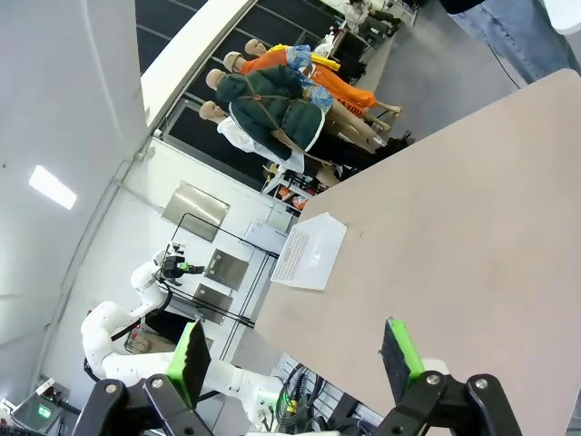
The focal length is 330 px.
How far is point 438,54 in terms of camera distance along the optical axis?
272.7 cm

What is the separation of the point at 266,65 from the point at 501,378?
2.382 m

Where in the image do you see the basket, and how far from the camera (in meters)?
(309,252), 1.095 meters

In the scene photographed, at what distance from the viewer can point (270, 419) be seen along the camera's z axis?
0.966 meters

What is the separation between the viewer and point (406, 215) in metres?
0.671

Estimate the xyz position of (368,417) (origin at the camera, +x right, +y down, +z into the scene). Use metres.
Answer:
(0.174, 0.433, 0.664)

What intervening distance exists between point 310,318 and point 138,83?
3060 millimetres

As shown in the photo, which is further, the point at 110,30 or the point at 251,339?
the point at 251,339

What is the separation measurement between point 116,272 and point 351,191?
12.556 ft

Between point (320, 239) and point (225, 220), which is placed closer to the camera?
point (320, 239)

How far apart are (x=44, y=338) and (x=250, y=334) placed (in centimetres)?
287.0

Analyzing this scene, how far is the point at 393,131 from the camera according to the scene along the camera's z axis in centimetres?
297.2

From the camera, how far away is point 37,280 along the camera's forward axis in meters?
2.633

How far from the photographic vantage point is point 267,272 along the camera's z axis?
4.403 meters

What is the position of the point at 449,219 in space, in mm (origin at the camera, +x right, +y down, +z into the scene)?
(277, -19, 537)

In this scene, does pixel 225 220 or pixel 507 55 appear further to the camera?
pixel 225 220

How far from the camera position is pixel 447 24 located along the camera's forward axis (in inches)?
109.83

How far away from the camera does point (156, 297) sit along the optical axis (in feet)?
4.167
